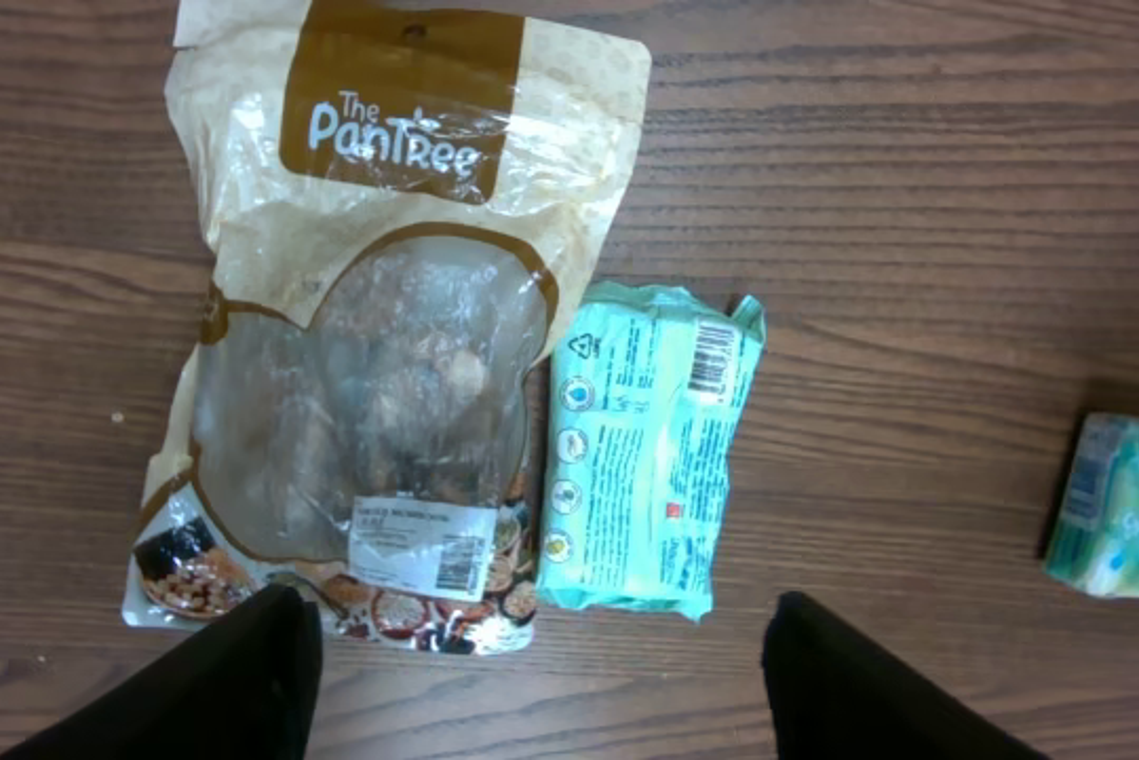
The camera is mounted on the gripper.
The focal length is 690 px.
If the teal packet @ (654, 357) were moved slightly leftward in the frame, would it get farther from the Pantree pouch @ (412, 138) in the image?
No
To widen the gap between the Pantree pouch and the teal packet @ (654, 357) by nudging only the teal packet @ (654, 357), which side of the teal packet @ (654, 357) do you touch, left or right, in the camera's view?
Left
